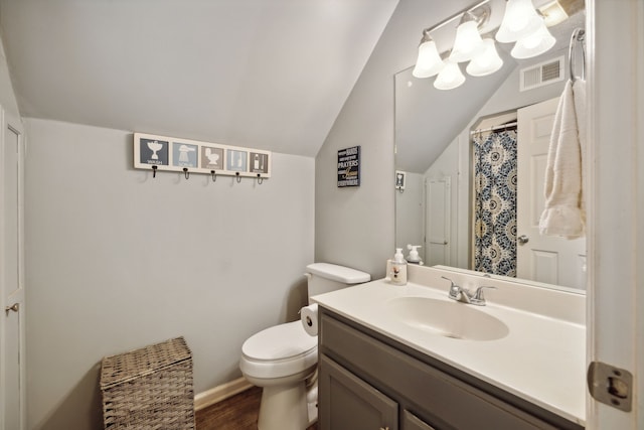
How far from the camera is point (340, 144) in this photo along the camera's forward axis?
6.07 feet

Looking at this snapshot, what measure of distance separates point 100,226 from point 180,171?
467 millimetres

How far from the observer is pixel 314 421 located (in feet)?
4.97

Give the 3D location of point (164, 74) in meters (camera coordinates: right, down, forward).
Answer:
(-0.74, -0.66, 1.26)

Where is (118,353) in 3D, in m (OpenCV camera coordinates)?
(-1.06, 0.72, 1.39)

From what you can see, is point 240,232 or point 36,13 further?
point 240,232

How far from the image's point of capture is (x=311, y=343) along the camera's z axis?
1.45 metres

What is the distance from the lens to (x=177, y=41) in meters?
1.19

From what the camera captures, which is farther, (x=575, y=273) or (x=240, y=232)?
(x=240, y=232)

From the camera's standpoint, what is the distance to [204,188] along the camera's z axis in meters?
1.62

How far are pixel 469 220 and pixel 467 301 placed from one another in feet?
1.18

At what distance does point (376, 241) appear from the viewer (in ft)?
5.31

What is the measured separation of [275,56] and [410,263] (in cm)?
130

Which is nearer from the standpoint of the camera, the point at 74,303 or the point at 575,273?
the point at 575,273

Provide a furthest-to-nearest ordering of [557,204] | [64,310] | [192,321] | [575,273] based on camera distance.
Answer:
1. [192,321]
2. [64,310]
3. [575,273]
4. [557,204]

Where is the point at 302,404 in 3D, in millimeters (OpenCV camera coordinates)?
(-106, 1026, 1454)

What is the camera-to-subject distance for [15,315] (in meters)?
1.05

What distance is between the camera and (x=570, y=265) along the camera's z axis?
938 millimetres

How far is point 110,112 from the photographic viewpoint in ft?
4.23

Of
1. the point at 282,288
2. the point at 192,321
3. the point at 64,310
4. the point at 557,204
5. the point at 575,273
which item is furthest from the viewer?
the point at 282,288

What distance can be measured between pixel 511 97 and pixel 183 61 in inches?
56.7

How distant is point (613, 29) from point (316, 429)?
1.90 metres

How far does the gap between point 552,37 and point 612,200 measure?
961mm
